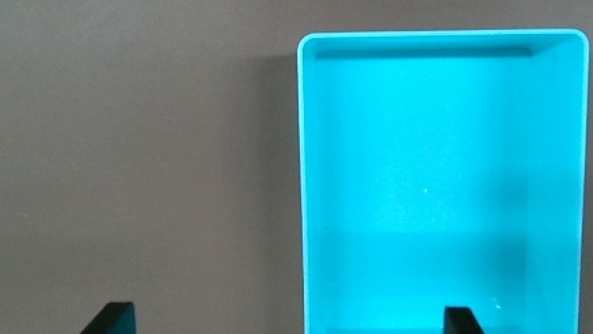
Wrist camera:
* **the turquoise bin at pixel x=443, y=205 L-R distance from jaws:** Right: 13 centimeters
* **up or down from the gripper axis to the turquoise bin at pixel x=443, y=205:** Down
